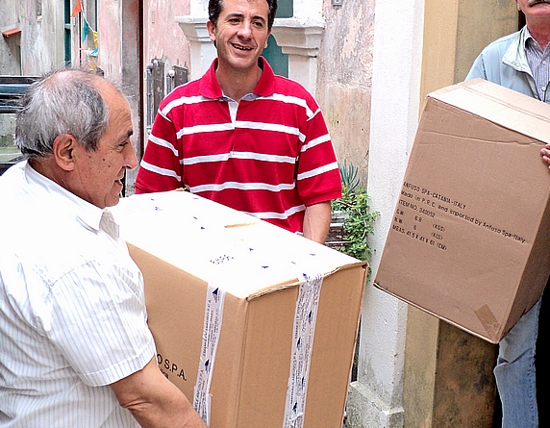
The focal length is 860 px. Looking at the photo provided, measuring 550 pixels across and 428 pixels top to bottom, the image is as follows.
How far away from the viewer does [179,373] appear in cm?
199

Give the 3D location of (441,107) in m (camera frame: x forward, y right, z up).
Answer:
(2.73, 0.53, 0.34)

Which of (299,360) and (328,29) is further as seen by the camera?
(328,29)

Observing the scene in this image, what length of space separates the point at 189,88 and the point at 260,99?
0.26 meters

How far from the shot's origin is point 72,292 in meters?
1.71

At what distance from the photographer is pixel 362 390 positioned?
4013 millimetres

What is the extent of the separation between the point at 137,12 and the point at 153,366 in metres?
8.26

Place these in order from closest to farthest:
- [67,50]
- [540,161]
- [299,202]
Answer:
[540,161], [299,202], [67,50]

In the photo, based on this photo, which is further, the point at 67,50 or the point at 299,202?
the point at 67,50

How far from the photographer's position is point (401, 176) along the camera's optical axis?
12.0 ft

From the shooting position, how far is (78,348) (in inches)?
67.9

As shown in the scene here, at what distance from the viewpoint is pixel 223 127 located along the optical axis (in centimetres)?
291

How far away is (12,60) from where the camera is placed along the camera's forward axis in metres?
19.4

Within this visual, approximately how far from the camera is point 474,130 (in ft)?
8.72

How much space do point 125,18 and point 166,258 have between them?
8.13 metres

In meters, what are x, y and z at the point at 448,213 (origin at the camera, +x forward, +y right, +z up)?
(2.78, 0.57, 0.00)

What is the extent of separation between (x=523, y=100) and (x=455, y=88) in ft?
0.75

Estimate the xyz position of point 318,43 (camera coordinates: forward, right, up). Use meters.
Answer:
(4.77, 0.24, 0.94)

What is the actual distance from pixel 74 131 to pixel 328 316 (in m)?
0.74

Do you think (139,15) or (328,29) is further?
(139,15)

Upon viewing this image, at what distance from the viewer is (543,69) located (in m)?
2.99

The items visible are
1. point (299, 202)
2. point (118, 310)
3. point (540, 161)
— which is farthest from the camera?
point (299, 202)

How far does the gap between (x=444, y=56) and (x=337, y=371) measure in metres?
1.69
